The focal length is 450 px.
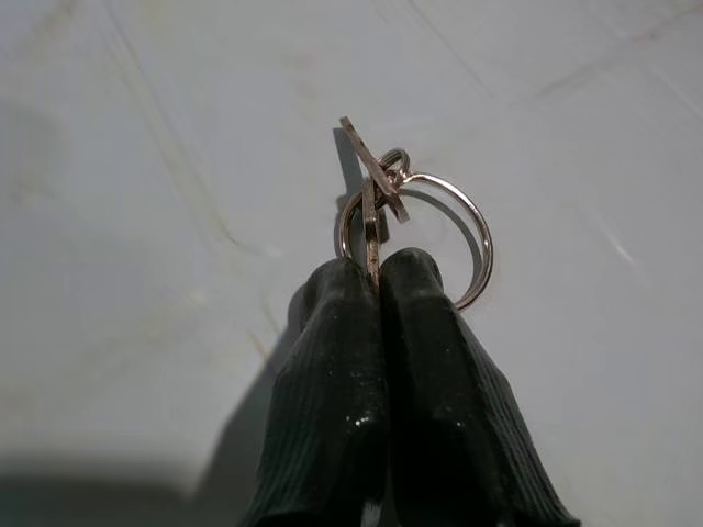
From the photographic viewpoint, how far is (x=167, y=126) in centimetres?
12.5

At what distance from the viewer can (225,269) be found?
0.363ft

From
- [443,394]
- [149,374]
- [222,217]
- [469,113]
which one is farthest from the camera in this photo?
[469,113]

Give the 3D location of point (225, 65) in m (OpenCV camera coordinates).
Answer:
(-0.038, -0.058, 0.136)

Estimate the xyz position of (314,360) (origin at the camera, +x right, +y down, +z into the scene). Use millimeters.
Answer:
(-5, 15, 64)

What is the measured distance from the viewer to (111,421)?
91 mm

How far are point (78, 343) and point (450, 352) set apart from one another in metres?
0.079

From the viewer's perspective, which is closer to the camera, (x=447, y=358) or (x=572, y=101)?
(x=447, y=358)

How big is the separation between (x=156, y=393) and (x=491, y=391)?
0.069m

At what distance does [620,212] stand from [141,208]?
5.53 inches

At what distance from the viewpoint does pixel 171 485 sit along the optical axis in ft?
0.287

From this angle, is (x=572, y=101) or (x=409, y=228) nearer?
(x=409, y=228)

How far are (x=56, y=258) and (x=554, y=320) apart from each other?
124 mm

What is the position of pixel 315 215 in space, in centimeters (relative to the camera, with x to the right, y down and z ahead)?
(-1.0, -1.1, 12.2)

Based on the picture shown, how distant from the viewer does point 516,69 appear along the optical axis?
6.33 inches

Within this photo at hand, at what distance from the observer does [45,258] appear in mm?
103

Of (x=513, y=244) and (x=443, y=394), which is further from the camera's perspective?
(x=513, y=244)

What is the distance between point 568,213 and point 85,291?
0.434 ft

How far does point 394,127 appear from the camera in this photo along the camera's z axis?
137 millimetres

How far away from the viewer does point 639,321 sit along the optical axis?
12.4 centimetres

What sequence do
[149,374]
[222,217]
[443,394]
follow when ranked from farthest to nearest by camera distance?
[222,217] → [149,374] → [443,394]

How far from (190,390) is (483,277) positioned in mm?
74

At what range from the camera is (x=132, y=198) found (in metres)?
0.115
